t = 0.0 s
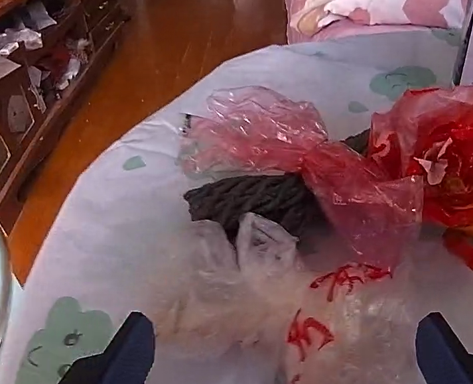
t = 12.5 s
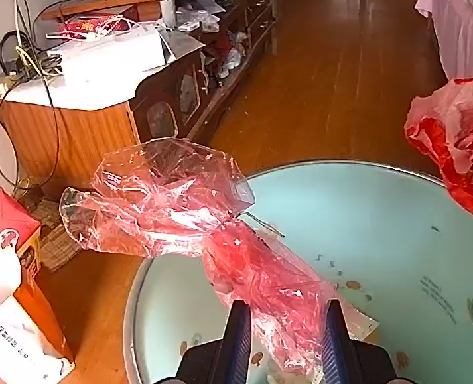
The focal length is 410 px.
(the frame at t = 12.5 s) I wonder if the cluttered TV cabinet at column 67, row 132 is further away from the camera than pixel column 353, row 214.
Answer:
Yes
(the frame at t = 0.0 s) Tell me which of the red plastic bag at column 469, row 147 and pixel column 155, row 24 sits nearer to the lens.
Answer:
The red plastic bag at column 469, row 147 is in front.
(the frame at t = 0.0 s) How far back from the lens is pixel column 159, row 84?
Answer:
Roughly 164.8 cm.
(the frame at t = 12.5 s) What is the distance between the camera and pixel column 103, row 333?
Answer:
Its depth is about 87.5 cm.
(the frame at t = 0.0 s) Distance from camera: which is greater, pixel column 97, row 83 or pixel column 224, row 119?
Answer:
Pixel column 97, row 83, by depth.
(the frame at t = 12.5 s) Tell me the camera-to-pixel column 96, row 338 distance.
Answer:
Roughly 86.6 cm.
